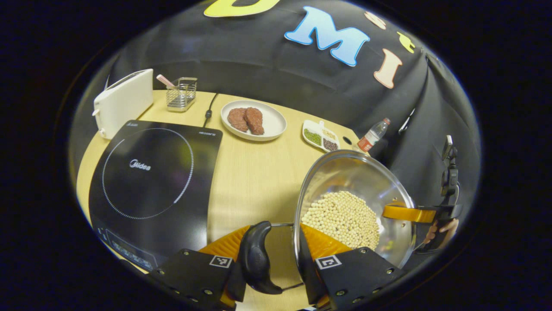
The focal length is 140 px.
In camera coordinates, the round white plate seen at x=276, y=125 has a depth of forty-six centimetres.
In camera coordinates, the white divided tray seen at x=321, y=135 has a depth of fifty-three centimetres.
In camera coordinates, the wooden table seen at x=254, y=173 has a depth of thirty-three centimetres.
